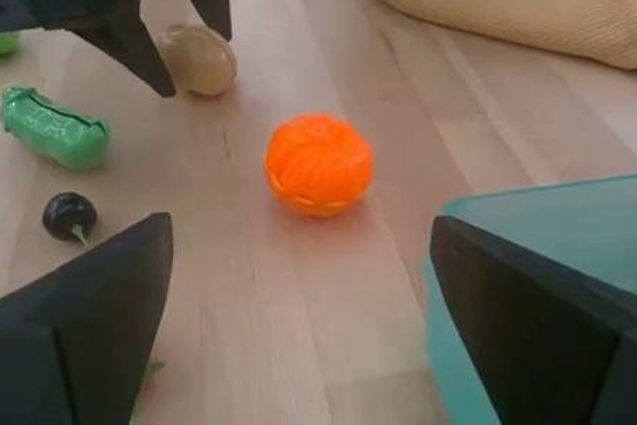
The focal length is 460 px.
<question>With x increasing toward the image's left edge, which of the orange toy fruit seen at (321, 152) or the pea pod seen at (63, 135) has the larger x?</question>
<answer>The pea pod</answer>
<question>Which direction, right or left, must x grow across the image so that the orange toy fruit seen at (321, 152) gets a smaller x than the pea pod?</question>
<answer>Left</answer>
